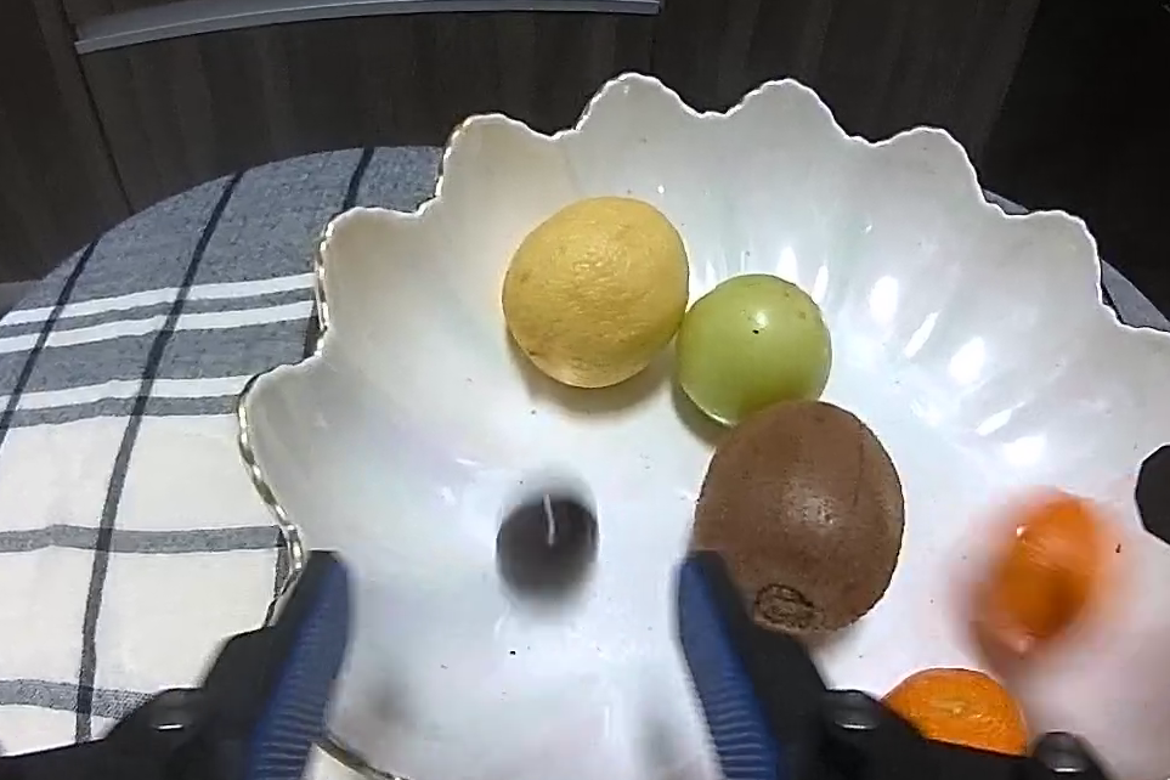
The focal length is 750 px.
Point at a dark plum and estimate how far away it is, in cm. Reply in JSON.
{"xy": [547, 547], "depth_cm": 20.5}
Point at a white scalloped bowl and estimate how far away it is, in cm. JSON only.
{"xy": [945, 231], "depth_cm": 24.2}
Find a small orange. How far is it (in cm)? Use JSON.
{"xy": [955, 707], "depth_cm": 13.8}
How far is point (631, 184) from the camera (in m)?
0.26
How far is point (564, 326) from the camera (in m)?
0.21
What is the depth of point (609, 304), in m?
0.21
